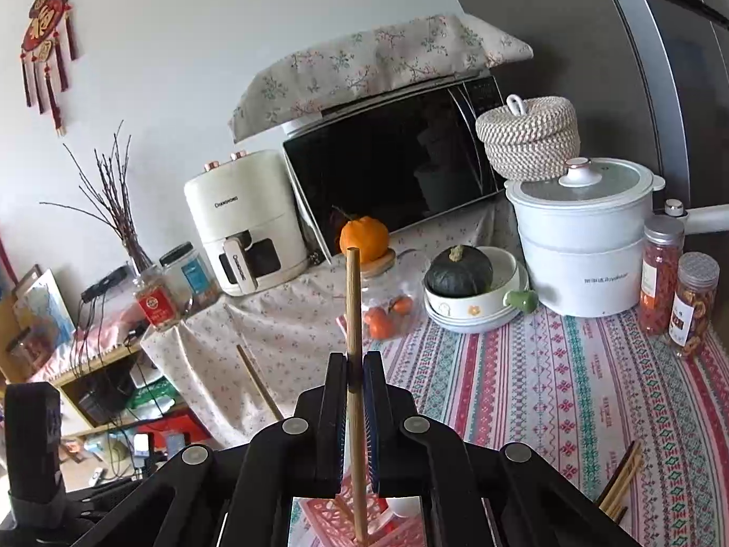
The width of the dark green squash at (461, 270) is 4 in.
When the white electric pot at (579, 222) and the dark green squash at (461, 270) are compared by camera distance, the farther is the dark green squash.
